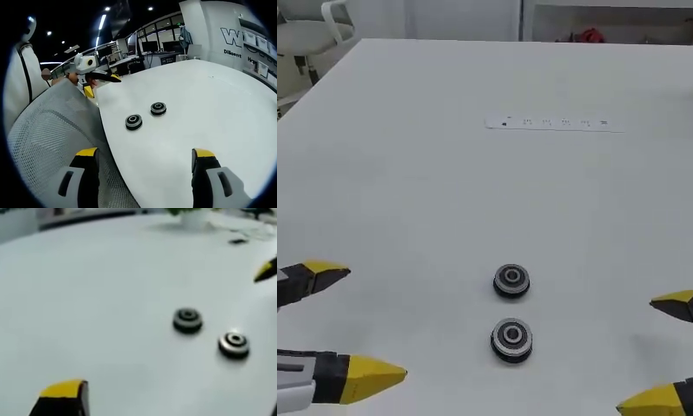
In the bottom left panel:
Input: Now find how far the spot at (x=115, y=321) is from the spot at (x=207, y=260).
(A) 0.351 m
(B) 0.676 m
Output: (A) 0.351 m
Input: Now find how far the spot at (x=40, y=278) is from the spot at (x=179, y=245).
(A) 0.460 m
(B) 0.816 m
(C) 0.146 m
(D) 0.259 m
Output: (A) 0.460 m
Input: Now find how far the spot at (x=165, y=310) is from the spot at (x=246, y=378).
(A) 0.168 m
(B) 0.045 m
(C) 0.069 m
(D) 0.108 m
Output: (A) 0.168 m
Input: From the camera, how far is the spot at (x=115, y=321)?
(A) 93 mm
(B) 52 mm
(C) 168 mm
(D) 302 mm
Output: (D) 302 mm
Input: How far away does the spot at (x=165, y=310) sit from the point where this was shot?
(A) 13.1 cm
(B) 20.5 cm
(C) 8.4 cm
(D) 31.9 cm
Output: (D) 31.9 cm
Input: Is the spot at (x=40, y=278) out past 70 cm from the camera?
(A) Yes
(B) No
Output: (B) No
